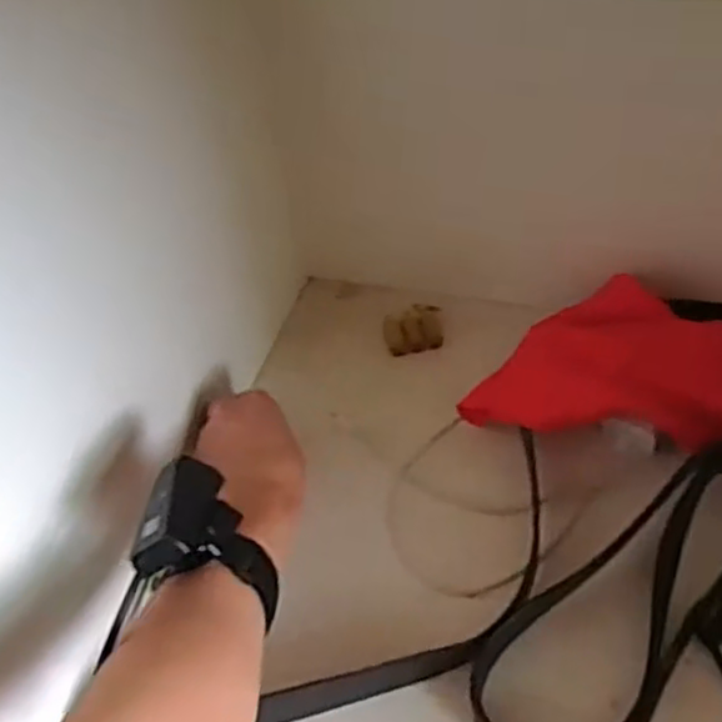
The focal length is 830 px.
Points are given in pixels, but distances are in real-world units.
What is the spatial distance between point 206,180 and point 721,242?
1.459 feet

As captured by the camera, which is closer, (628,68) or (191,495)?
(191,495)

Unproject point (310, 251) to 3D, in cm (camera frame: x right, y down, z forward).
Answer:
(-4.2, -9.3, 70.5)

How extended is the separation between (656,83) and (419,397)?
33.3 cm

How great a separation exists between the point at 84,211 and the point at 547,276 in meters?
0.422

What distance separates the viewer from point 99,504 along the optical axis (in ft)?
1.698

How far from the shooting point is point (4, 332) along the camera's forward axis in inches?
19.21

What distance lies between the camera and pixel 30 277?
1.635 feet

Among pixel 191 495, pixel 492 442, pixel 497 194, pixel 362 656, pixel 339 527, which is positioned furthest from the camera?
pixel 497 194

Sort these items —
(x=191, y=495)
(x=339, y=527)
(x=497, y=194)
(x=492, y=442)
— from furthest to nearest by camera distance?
(x=497, y=194)
(x=492, y=442)
(x=339, y=527)
(x=191, y=495)

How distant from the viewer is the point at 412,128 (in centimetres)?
69.0

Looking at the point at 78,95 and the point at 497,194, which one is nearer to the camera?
the point at 78,95

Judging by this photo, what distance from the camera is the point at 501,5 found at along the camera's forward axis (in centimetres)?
64.9

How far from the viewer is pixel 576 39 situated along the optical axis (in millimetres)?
667

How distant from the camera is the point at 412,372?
2.340ft

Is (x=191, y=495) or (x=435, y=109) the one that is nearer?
(x=191, y=495)

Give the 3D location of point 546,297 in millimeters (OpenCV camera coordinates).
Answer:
(175, -60, 771)

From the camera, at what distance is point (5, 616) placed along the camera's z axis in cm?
46.5

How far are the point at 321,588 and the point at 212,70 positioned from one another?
357 mm

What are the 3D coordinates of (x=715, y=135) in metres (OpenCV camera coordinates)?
(0.302, -0.193, 0.685)

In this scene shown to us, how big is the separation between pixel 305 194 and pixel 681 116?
0.327 m

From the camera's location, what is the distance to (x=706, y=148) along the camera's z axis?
692mm

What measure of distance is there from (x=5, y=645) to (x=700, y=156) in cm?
62.7
